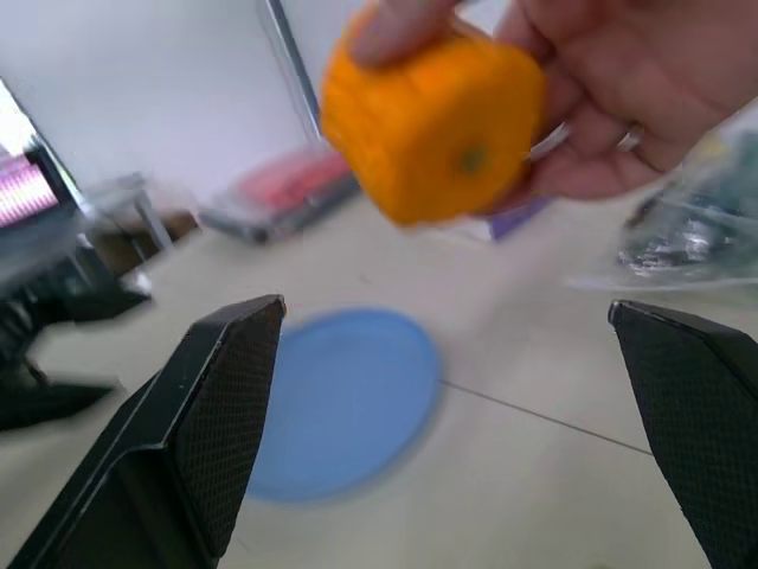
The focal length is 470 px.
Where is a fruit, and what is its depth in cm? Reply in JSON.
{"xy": [430, 117], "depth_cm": 12.5}
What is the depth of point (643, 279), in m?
0.38
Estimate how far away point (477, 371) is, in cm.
36.7
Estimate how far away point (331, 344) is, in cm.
44.1
